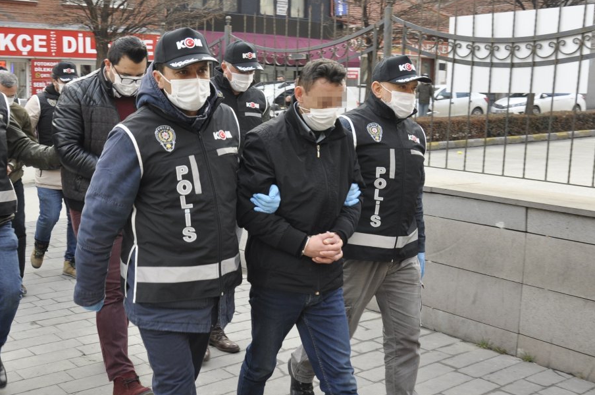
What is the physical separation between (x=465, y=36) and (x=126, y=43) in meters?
2.81

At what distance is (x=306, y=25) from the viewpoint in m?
27.5

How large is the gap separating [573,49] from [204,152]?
3.21m

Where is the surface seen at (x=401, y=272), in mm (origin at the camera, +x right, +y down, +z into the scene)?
(568, 413, 3834)

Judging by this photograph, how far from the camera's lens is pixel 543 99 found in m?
5.29

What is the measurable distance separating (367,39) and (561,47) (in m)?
1.78

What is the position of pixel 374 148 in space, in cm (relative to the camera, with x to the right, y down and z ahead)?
(41, -26, 370)

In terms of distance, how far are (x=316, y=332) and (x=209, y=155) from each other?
99 centimetres

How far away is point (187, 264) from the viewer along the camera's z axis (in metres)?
2.90

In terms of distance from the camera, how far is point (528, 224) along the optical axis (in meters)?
4.84

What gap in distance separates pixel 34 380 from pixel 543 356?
345cm

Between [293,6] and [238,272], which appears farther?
[293,6]

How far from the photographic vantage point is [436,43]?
5.85 metres

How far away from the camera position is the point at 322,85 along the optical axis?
320 cm

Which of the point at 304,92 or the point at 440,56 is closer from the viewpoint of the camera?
the point at 304,92

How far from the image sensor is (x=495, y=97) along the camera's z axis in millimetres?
5737

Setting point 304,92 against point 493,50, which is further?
point 493,50

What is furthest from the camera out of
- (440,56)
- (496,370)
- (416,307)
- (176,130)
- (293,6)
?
(293,6)

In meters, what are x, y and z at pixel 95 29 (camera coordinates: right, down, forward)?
(-4.40, -3.66, 14.93)

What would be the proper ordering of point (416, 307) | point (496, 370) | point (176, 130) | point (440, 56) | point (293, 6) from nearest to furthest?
point (176, 130) → point (416, 307) → point (496, 370) → point (440, 56) → point (293, 6)

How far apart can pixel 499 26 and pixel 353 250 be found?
106 inches

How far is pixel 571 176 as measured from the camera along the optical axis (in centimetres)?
583

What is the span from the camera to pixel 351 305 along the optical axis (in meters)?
3.84
